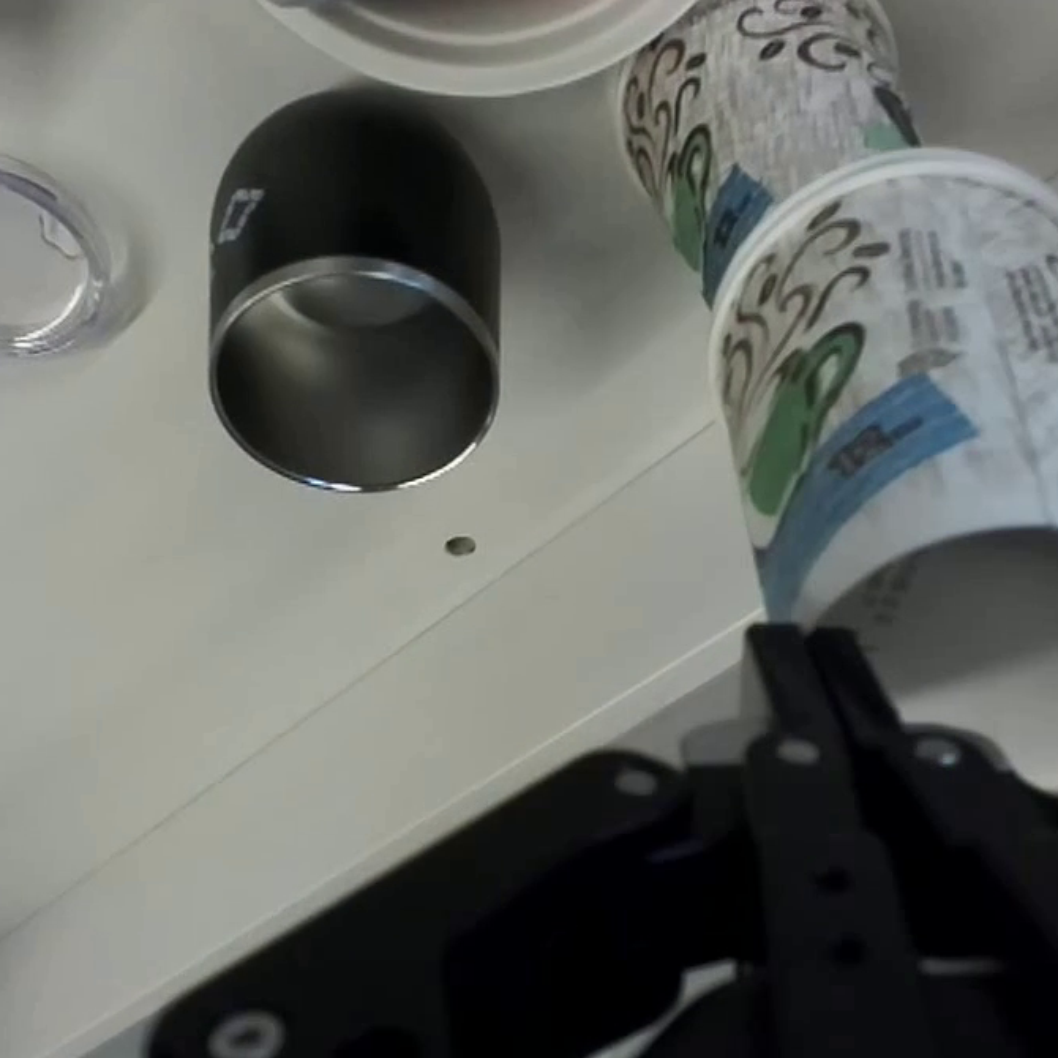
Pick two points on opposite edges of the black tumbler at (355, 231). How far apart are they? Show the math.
True size ~ 12.5 cm
Opposite edges: (355, 87), (355, 491)
Apparent size = 491 - 87 = 404 px
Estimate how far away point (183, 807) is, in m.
0.69
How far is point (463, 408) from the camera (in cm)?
35.2
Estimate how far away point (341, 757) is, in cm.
60.1
